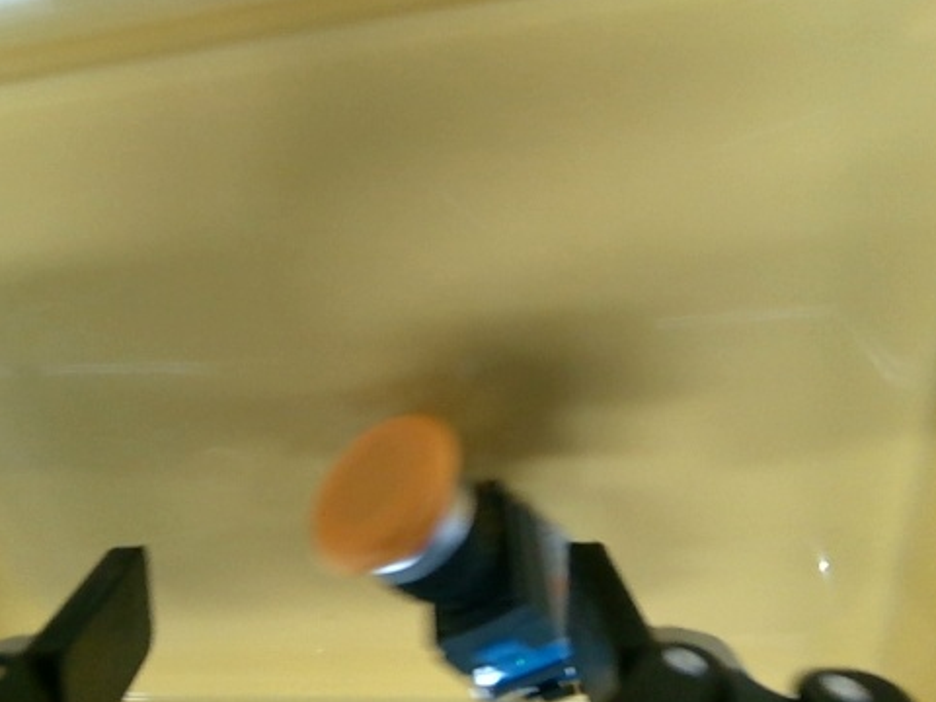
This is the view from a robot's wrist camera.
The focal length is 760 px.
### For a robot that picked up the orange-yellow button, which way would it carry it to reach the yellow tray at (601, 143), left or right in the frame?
Right.

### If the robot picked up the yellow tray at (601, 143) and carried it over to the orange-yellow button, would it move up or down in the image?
Down.

